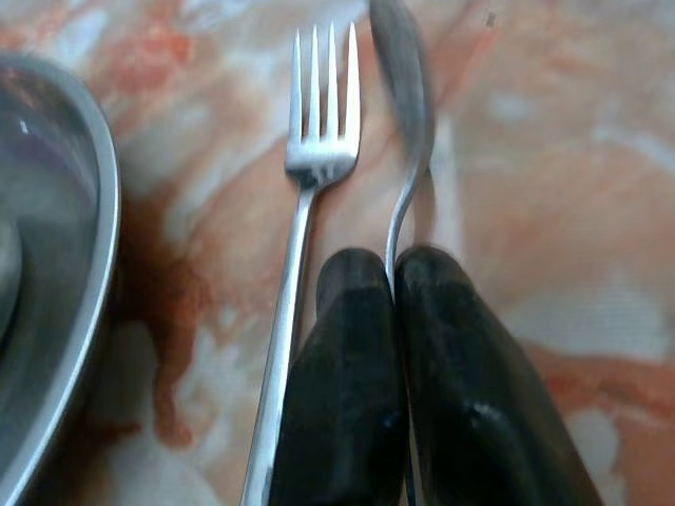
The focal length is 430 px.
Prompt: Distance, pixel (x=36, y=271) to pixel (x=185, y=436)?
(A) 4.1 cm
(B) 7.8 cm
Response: B

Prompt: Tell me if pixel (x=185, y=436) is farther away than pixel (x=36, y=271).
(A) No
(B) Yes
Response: A

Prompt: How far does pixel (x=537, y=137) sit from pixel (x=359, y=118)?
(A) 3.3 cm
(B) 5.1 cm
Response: B

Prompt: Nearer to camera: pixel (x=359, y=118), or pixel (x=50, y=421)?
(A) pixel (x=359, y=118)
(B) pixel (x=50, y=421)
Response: B

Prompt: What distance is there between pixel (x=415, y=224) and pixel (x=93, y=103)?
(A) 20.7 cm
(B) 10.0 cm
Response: B

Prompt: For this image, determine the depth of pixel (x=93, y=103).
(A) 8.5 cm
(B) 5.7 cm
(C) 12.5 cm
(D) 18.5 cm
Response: C

